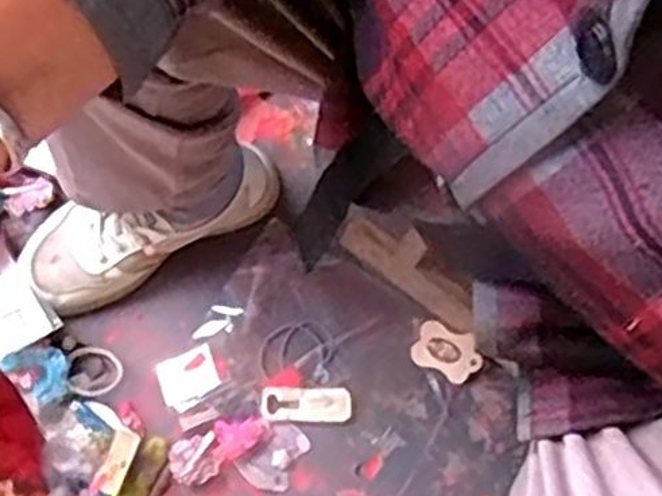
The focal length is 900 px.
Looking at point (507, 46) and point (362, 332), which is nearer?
point (507, 46)

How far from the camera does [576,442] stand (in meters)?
0.408

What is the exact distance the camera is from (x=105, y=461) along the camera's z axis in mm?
724

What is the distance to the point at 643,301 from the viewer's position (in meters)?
0.278

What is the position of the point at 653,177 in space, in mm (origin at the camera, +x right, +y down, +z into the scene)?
(89, -20, 256)

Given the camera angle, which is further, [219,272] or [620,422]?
[219,272]

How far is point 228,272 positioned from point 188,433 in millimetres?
149

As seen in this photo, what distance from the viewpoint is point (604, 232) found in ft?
0.891

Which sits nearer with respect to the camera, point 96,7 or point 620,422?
point 96,7

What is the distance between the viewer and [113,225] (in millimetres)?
749

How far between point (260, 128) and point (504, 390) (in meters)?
0.327

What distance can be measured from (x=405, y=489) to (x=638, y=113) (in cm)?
58.4

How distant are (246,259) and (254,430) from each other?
0.155 metres

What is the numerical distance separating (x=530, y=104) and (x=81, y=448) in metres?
0.571

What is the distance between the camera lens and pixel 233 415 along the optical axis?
78.1 cm

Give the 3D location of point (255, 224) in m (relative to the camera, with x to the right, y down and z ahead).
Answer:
(-0.070, -0.022, 0.833)

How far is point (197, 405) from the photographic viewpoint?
2.504 feet

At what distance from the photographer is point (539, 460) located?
0.416 meters

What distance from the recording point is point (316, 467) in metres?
0.782

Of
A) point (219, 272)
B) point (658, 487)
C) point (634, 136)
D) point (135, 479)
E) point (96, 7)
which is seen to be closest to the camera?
point (634, 136)

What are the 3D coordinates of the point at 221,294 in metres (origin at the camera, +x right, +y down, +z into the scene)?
(-0.099, 0.042, 0.816)

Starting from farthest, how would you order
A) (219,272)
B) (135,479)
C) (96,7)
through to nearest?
(219,272)
(135,479)
(96,7)

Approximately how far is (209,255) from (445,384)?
0.242 meters
